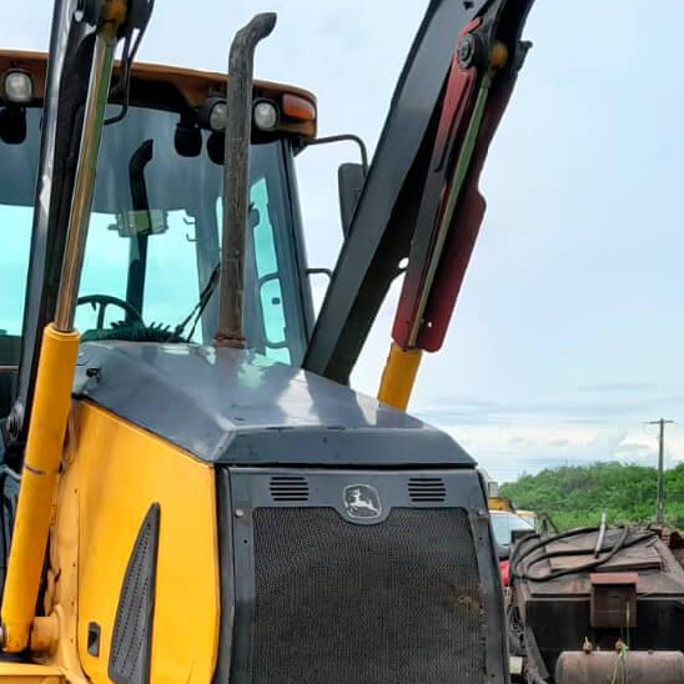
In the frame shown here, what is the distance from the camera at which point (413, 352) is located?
5019mm

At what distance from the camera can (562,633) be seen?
1089 centimetres

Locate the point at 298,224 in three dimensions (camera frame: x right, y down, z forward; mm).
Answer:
(-164, -443, 5609)

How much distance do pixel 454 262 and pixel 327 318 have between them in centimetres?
52

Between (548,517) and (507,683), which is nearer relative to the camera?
(507,683)

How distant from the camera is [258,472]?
12.3 feet

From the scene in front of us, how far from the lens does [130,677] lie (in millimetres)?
3998

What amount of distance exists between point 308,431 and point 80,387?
1.02 metres

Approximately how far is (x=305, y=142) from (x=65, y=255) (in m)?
1.72

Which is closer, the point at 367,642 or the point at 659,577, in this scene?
the point at 367,642

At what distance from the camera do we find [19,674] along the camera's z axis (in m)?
4.37

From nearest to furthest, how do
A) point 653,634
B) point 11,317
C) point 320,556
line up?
point 320,556
point 11,317
point 653,634

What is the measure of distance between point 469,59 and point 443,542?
1.61m

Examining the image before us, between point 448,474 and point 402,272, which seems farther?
point 402,272

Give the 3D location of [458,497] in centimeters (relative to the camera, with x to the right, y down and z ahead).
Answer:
(32, 42, 402)

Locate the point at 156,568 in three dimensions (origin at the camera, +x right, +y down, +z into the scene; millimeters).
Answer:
(-499, 610, 3923)

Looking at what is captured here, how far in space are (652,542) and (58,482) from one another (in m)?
7.50

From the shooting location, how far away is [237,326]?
4.72 m

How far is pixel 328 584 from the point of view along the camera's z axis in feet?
12.4

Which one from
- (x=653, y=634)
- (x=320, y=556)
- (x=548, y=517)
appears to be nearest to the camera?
(x=320, y=556)

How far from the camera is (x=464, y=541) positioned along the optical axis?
397 centimetres

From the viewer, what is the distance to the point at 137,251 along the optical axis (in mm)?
5166

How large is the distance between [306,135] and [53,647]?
2.24 metres
